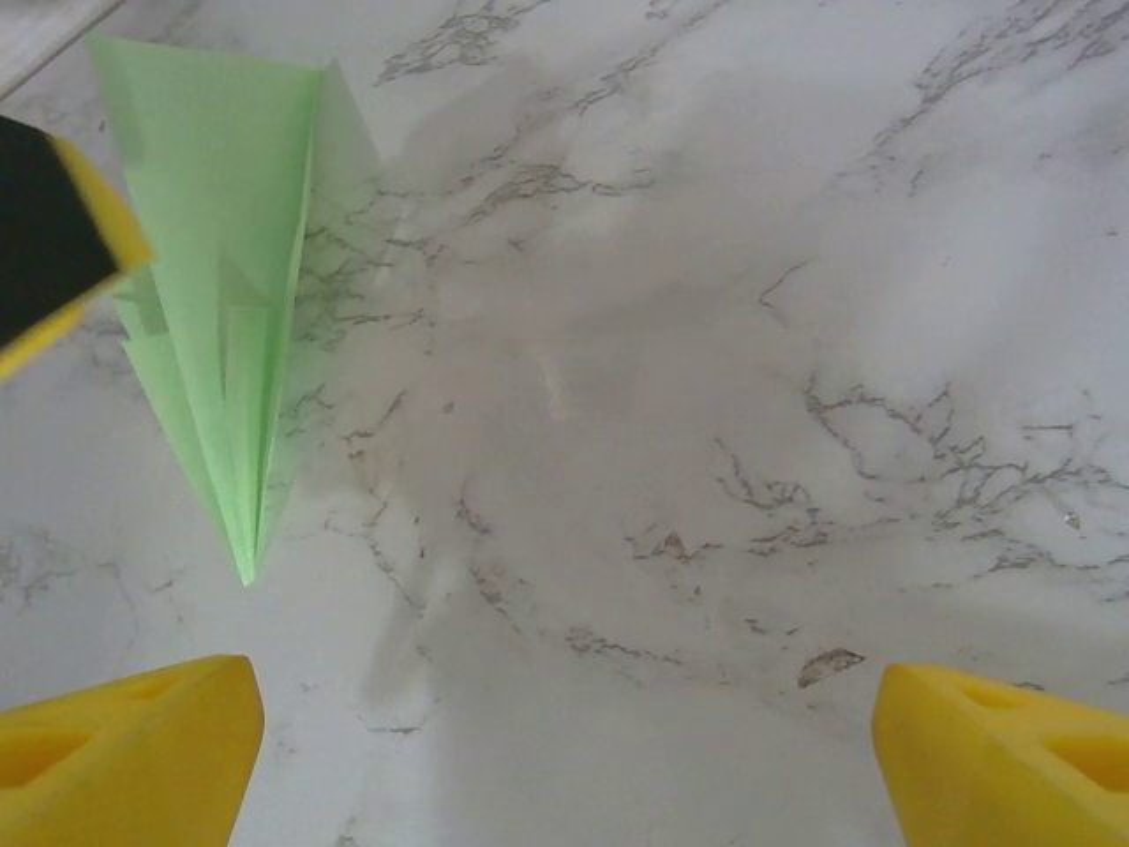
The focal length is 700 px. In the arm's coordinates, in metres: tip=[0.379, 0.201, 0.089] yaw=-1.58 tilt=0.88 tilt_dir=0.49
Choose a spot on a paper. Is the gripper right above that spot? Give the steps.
Paper: at (221, 387)
Spot straight below the gripper: (736, 681)
Error right in the picture ≈ -0.177 m
Error up in the picture ≈ 0.097 m
Picture right, in the arm's axes = (cos(yaw), sin(yaw)) = (cos(-1.58), sin(-1.58)) = (-0.009, -1.000)
Picture up, in the arm's axes = (-sin(yaw), cos(yaw)) = (1.000, -0.009)
Move = error right · picture right + error up · picture up = -0.177 · (-0.009, -1.000) + 0.097 · (1.000, -0.009) = (0.099, 0.176) m
Goal = tip + move = (0.379, 0.201) + (0.099, 0.176) = (0.478, 0.377) m
Distance to move = √(0.099² + 0.176²) = 0.202 m
Lined up (within 0.02 m)? 0.202 ≥ 0.02, so no
